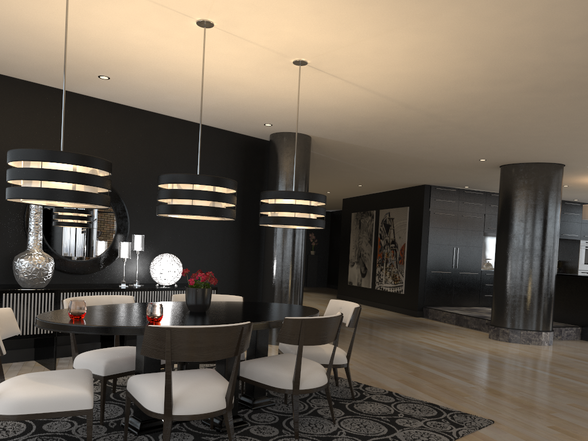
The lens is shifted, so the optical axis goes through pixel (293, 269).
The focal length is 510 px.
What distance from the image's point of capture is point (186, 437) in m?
3.19

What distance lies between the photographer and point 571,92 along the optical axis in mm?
4447

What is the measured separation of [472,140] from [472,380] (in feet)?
10.0

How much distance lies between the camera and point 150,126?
19.0 ft

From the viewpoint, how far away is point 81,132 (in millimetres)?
5266

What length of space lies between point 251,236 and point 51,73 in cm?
309

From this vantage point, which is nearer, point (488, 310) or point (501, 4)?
point (501, 4)

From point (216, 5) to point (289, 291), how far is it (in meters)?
3.89

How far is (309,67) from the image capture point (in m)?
4.16

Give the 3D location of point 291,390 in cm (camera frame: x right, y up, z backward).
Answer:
(-2, -79, -330)

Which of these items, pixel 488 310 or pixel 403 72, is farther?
pixel 488 310

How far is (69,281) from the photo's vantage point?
5273 mm

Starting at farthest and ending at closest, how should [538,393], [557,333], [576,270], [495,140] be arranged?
[576,270] > [557,333] > [495,140] > [538,393]

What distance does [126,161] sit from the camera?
5616 millimetres

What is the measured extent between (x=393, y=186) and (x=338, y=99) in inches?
243

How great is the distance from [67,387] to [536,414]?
3523mm

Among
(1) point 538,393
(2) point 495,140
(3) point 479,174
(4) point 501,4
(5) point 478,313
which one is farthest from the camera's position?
(5) point 478,313

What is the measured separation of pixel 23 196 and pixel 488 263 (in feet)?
36.2

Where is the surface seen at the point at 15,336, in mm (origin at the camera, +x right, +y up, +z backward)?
(-2421, -589, -4411)

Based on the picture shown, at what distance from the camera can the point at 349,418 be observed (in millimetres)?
3717

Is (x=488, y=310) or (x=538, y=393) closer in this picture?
(x=538, y=393)

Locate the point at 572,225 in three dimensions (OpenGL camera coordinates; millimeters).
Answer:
(6529, 1010, -11871)

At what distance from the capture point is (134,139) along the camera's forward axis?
5665 millimetres
